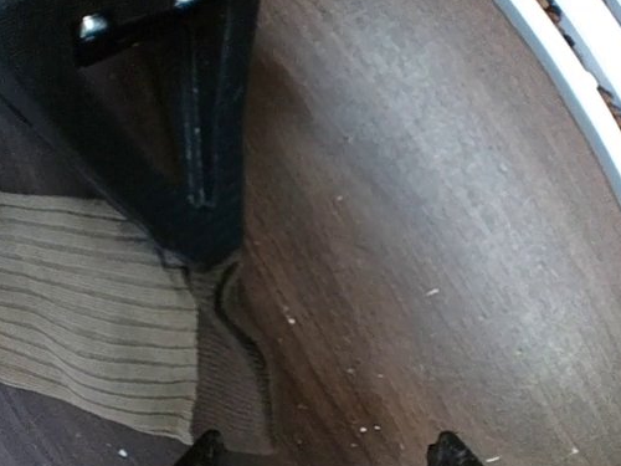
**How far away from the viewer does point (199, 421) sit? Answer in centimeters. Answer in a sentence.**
The distance between the lens and point (199, 421) is 12.4 centimetres.

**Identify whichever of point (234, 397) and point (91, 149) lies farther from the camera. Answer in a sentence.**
Comparing point (234, 397) with point (91, 149), the object at greater depth is point (234, 397).

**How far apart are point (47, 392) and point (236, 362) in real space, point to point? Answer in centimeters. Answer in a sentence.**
The distance separating point (47, 392) and point (236, 362) is roughly 8.4 centimetres.

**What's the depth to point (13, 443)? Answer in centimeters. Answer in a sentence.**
The camera is separated from point (13, 443) by 13.5 centimetres.

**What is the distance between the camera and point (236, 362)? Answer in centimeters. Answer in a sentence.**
The z-distance from the camera to point (236, 362) is 12.2 centimetres.

